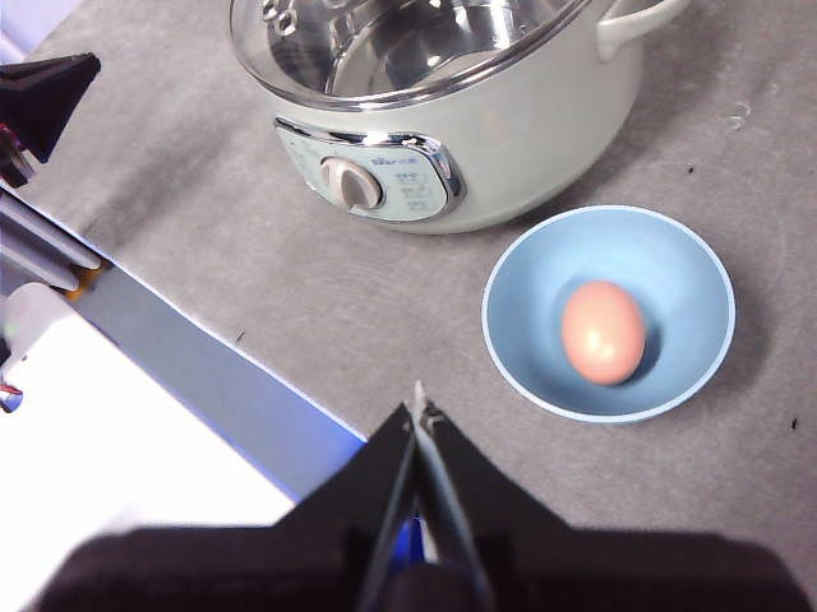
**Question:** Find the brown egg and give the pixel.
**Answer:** <603, 332>

